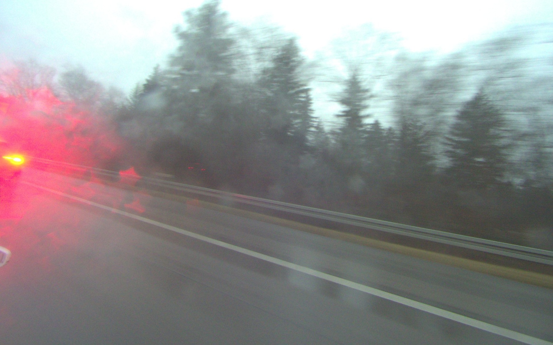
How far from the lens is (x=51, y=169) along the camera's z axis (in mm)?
7078

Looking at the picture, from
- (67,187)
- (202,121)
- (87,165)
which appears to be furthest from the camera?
(87,165)

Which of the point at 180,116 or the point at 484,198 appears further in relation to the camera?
the point at 180,116

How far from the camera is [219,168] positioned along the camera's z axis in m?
20.5

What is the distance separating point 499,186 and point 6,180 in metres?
18.7

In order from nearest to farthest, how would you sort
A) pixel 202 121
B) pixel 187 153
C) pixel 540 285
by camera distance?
pixel 540 285
pixel 202 121
pixel 187 153

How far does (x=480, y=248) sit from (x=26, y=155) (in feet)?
40.9

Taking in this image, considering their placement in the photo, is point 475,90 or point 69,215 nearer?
point 475,90

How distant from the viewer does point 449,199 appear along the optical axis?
47.5 ft

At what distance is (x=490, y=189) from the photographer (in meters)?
12.0

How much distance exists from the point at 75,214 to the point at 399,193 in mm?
25460

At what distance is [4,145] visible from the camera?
7651 mm

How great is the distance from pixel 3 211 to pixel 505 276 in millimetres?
11674

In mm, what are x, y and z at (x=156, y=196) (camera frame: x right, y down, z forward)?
(-5755, 743, 13533)

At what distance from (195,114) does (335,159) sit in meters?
20.1

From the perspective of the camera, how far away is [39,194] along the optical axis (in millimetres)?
8219

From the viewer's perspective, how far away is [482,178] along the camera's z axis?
1328 cm

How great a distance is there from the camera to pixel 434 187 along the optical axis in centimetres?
1529

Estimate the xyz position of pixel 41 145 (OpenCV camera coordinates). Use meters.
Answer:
(-6.81, -0.96, 8.19)

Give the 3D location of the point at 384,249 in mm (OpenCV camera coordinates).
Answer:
(3055, 1918, 8165)

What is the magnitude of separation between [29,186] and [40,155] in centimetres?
88

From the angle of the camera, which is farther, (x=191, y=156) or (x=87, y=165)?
(x=87, y=165)

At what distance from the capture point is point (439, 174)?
1184 cm
